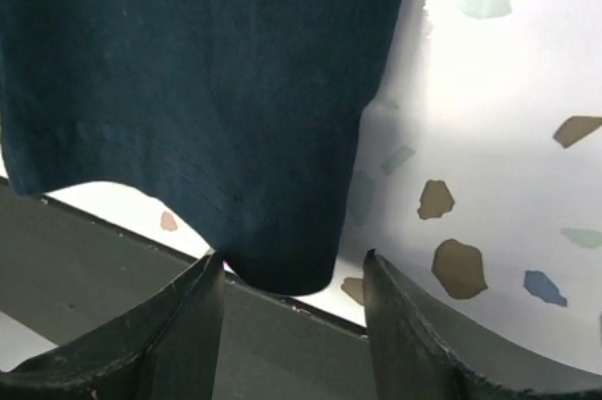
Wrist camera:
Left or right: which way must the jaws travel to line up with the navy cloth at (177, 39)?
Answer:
left
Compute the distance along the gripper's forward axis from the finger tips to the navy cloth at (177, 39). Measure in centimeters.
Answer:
3.6
